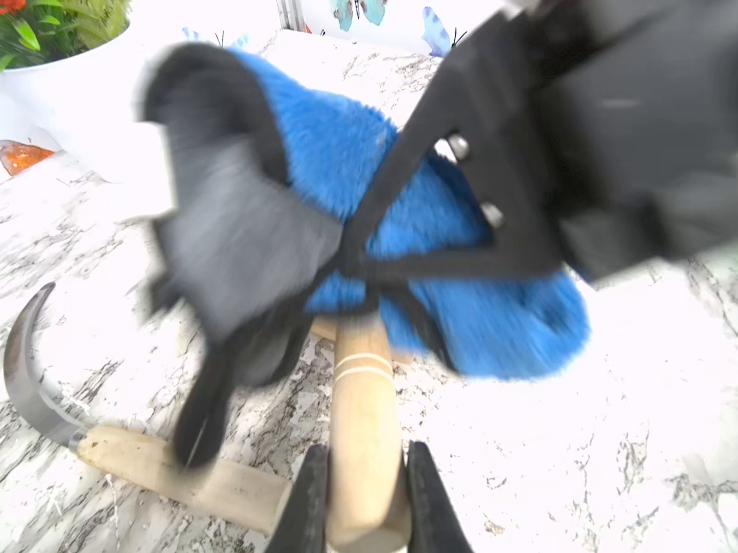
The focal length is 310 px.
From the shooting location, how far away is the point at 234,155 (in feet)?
0.290

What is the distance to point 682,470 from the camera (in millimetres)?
178

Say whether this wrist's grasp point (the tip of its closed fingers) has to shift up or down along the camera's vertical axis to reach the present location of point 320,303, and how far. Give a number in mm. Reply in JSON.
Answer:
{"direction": "up", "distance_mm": 42}

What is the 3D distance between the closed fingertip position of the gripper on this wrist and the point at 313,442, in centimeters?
10.6

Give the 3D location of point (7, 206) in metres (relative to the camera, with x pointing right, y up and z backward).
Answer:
(-0.398, 0.072, -0.325)

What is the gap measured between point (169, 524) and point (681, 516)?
0.894ft

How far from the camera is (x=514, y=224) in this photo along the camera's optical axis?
8.6 centimetres

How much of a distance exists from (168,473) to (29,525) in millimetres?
91

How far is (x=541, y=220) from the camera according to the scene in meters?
0.081

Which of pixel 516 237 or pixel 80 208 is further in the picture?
pixel 80 208

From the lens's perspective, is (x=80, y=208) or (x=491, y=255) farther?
(x=80, y=208)

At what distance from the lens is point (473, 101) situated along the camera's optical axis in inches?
3.00

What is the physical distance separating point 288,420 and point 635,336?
0.793ft

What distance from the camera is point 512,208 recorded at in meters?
0.084

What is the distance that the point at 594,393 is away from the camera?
0.661 feet

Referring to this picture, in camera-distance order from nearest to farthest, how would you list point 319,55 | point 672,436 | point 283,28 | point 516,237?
point 516,237
point 672,436
point 319,55
point 283,28

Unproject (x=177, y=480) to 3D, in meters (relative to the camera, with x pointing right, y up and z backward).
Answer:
(-0.102, -0.101, -0.158)

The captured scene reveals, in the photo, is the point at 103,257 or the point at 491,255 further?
the point at 103,257

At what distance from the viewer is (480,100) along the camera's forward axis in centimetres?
7.6

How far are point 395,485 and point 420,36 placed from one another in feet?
2.137

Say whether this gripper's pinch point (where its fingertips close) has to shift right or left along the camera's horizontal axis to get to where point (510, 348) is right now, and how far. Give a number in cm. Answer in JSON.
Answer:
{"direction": "right", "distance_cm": 5.0}

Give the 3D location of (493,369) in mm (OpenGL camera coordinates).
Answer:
(43, -30, -109)

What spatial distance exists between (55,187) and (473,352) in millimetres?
472

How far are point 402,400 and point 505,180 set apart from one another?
15.5cm

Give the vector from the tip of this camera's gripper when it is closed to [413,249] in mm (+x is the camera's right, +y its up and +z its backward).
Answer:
(19, 61, -14)

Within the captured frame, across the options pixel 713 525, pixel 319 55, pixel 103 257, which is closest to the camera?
pixel 713 525

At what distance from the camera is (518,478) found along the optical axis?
176 mm
